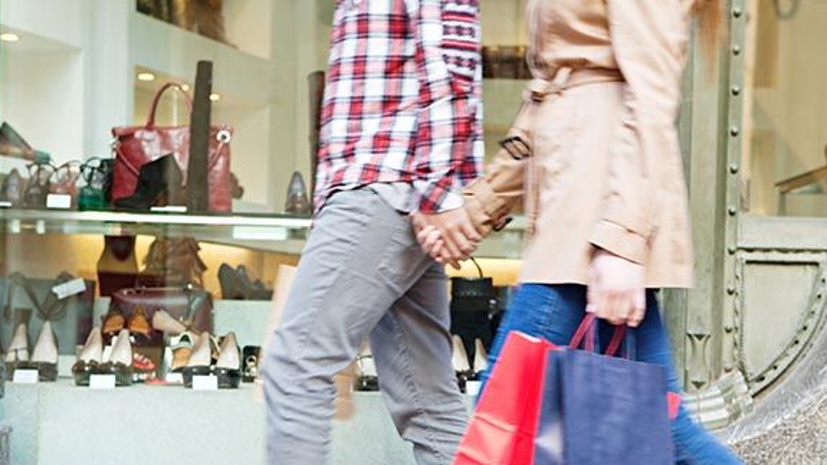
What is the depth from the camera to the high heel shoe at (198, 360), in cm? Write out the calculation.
Edge pixels: (209, 333), (187, 387)
True size across the view ≈ 20.6 cm
Size in pixels = √((209 − 187)² + (387 − 333)²) = 58 px
Focal length ≈ 1570 px
Distance from the camera = focal length × true size / size in pixels = 1570 × 20.6 / 58 = 557.6 cm
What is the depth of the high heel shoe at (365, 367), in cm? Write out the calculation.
Edge pixels: (366, 342), (370, 391)
True size across the view ≈ 16.7 cm
Size in pixels = √((370 − 366)² + (391 − 342)²) = 49 px
Distance from the camera = focal length × true size / size in pixels = 1570 × 16.7 / 49 = 535.1 cm
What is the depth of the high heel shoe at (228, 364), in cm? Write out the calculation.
Edge pixels: (229, 332), (227, 388)
True size across the view ≈ 19.7 cm
Size in pixels = √((229 − 227)² + (388 − 332)²) = 56 px
Distance from the camera = focal length × true size / size in pixels = 1570 × 19.7 / 56 = 552.3 cm
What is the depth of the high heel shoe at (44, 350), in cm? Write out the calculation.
Edge pixels: (44, 320), (44, 381)
True size across the view ≈ 20.7 cm
Size in pixels = 381 − 320 = 61 px
Distance from the camera = focal length × true size / size in pixels = 1570 × 20.7 / 61 = 532.8 cm
